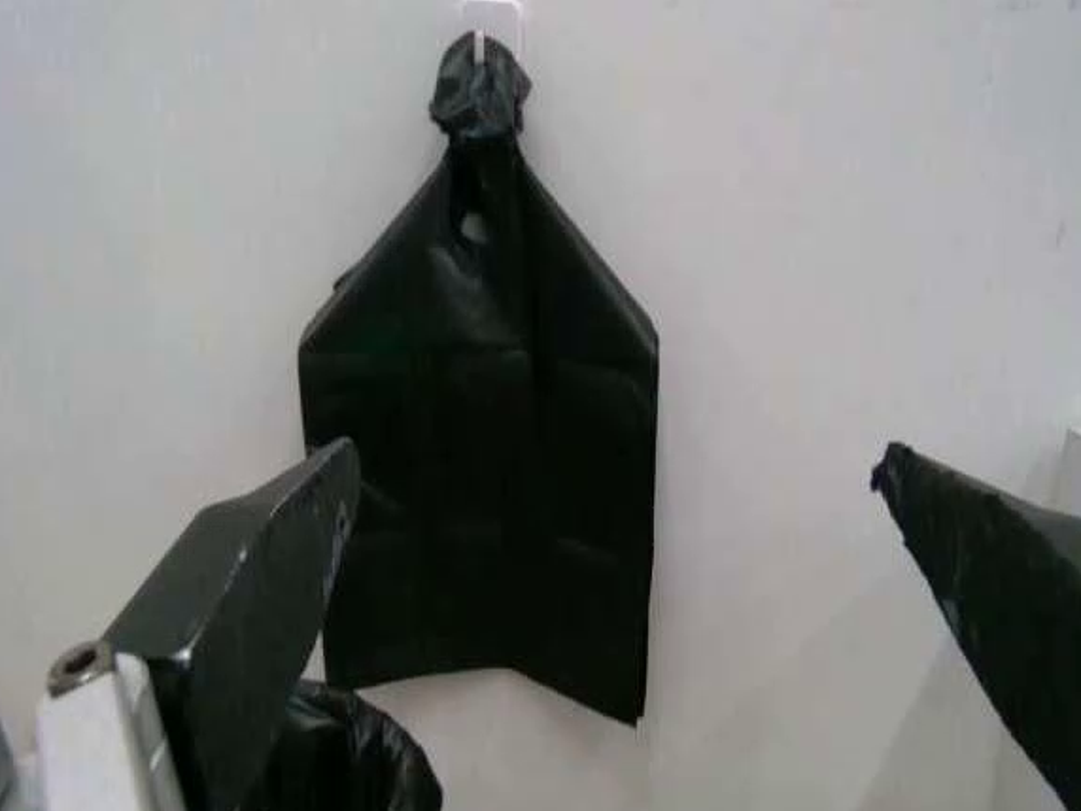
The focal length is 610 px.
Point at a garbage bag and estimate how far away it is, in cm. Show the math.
Pixel: (484, 358)
Edges: (298, 370), (657, 382)
Size in pixels = sqrt((657 - 298)**2 + (382 - 370)**2) = 359 px
Actual size ~ 28.9 cm
Distance from the camera = focal length * actual size / size in pixels = 610 * 28.9 / 359 = 49.1 cm
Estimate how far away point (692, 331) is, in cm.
50.6
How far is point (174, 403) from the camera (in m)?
0.579
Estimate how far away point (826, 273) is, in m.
0.484
